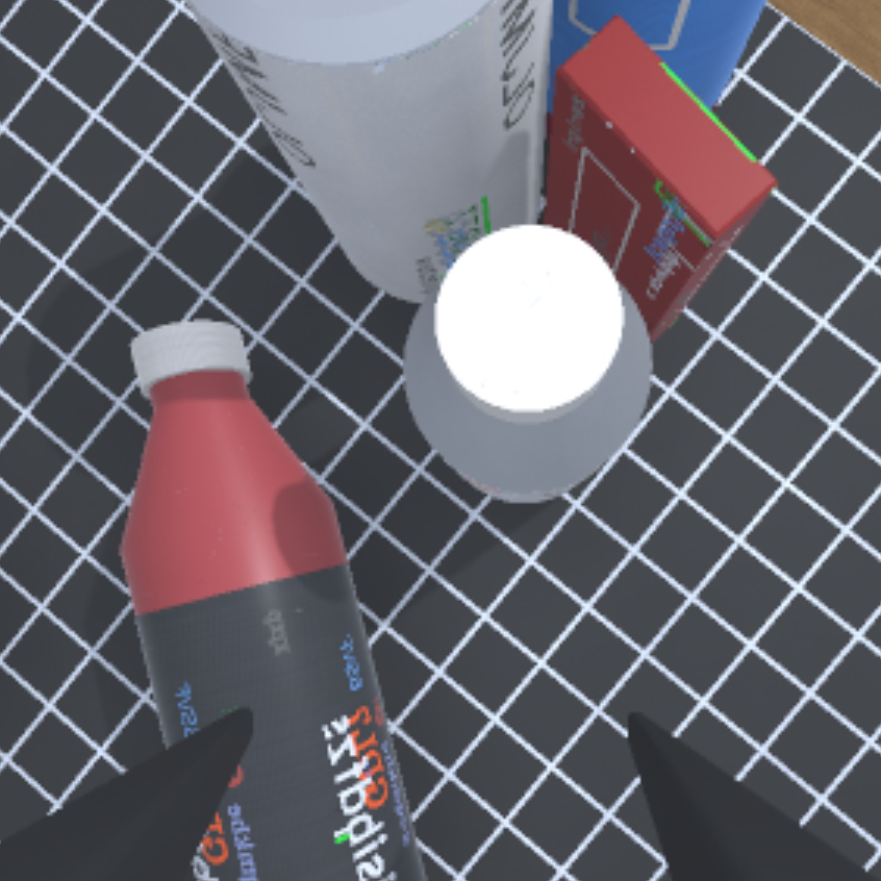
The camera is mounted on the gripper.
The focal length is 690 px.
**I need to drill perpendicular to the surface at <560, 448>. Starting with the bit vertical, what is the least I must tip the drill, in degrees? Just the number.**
59

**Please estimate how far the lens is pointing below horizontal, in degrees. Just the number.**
80

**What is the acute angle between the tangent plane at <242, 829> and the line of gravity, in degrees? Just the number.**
83

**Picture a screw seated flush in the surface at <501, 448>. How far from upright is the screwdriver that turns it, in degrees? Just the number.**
59

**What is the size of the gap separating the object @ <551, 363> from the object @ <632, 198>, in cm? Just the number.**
1.3

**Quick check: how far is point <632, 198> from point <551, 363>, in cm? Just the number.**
5.6

